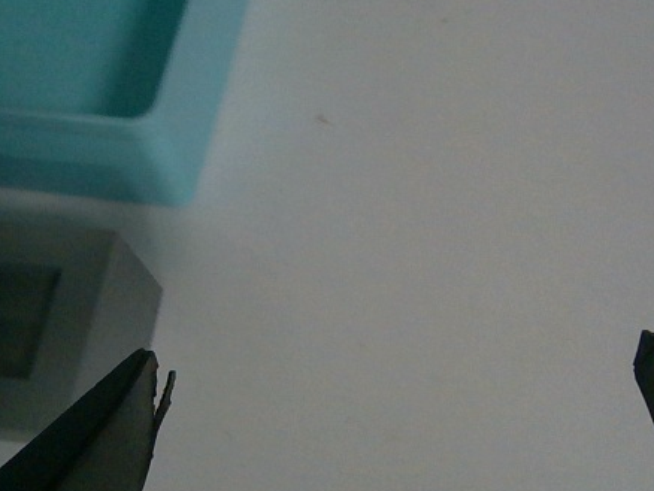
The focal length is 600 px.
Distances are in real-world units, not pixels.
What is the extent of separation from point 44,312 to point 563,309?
27.6 centimetres

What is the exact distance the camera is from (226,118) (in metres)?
0.399

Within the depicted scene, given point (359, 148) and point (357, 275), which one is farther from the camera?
point (359, 148)

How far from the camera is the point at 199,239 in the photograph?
1.191 ft

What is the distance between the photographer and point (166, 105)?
28.7cm

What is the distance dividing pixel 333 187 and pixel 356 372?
0.117 meters

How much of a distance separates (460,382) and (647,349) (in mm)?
235

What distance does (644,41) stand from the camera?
1.393ft

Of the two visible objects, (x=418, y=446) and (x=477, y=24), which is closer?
(x=418, y=446)

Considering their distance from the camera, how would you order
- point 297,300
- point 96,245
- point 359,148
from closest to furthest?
point 96,245 → point 297,300 → point 359,148

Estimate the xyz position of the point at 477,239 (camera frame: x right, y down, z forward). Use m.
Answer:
(0.091, -0.004, 0.363)

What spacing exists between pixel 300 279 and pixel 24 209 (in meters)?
0.182

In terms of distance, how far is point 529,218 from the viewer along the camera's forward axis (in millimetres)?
369

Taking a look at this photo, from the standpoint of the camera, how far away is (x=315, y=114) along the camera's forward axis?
0.400 meters

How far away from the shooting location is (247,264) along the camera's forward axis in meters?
0.357

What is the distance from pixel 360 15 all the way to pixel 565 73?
6.02 inches

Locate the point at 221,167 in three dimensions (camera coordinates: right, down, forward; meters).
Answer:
(-0.068, -0.050, 0.383)

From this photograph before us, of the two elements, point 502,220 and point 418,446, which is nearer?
point 418,446

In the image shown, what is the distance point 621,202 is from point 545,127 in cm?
6.9

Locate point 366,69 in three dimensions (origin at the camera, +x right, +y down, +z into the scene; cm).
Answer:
(2.8, -12.4, 41.5)

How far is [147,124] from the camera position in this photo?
0.900 feet

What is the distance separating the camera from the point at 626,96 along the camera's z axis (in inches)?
15.95

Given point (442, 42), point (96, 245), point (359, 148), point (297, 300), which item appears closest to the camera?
point (96, 245)
